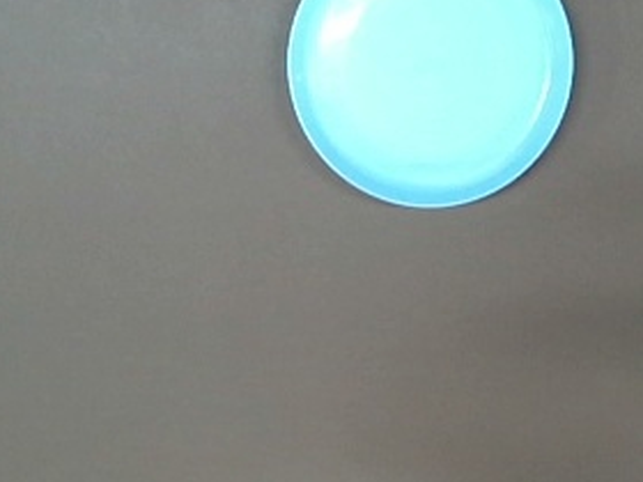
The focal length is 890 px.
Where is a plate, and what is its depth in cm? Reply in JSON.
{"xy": [430, 33], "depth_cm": 58.2}
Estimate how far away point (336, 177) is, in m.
0.610
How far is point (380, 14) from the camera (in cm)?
58.0
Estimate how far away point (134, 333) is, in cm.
63.6
